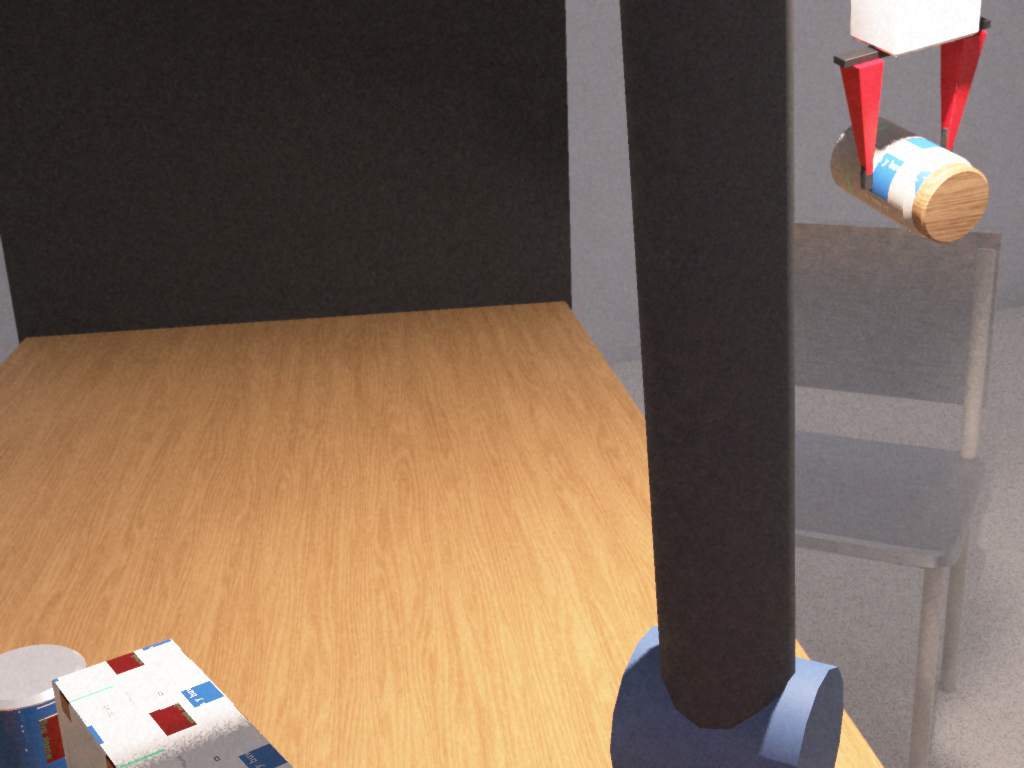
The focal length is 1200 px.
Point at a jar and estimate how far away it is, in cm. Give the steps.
Position in the image: (914, 183)
Edge pixels: (840, 137), (978, 219)
Apparent size = sqrt((978 - 840)^2 + (219 - 137)^2) = 161 px
Real size ≈ 12.8 cm
Distance = focal length * real size / apparent size = 1200 * 12.8 / 161 = 95.4 cm
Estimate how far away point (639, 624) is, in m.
1.017
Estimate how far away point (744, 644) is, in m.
0.636
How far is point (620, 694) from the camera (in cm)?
69.2
